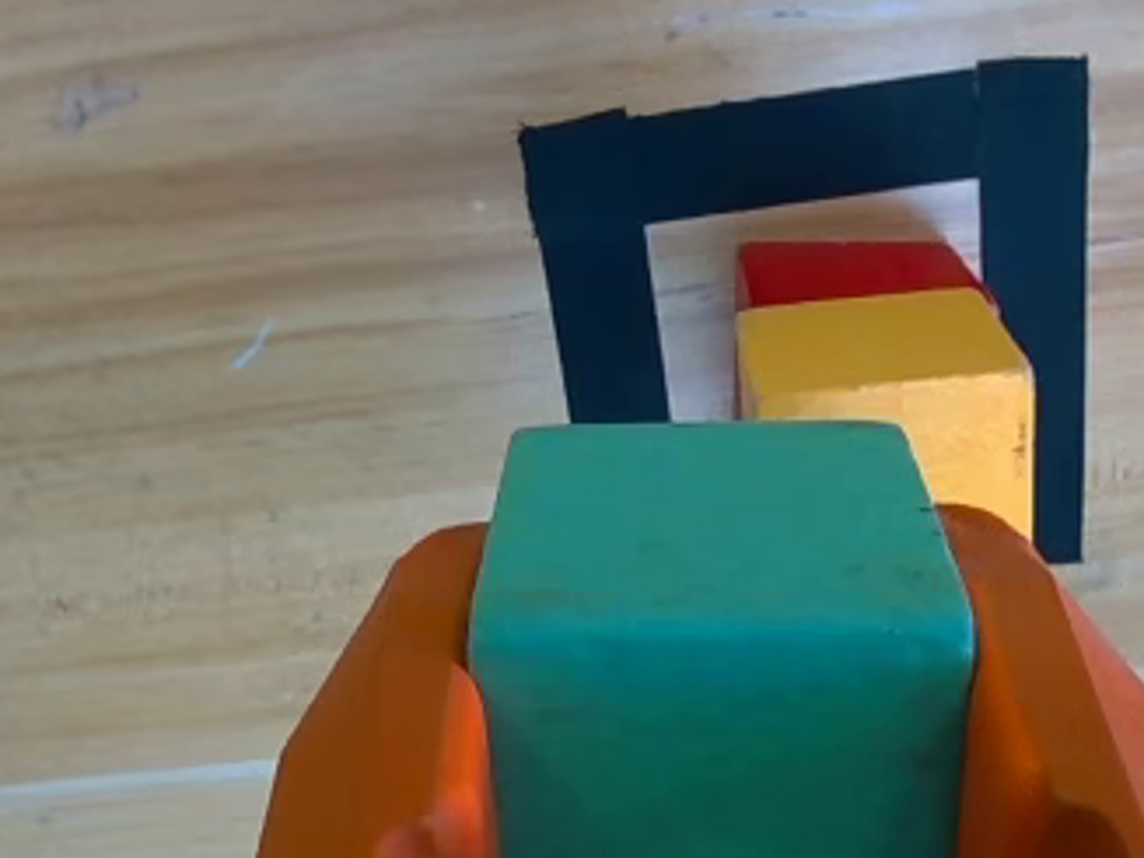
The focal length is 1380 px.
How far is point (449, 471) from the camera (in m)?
0.280
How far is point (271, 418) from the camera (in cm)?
27.6
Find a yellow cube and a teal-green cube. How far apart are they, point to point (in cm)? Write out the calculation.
Yellow cube: at (928, 365), depth: about 19.0 cm
Teal-green cube: at (718, 635), depth: about 10.8 cm
Gap across the image: about 4.5 cm
Depth gap = 19.0 - 10.8 = 8.2 cm
Total distance = sqrt(gap across the image^2 + depth gap^2) = sqrt(4.5^2 + 8.2^2) = 9.4 cm
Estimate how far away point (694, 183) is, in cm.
25.5
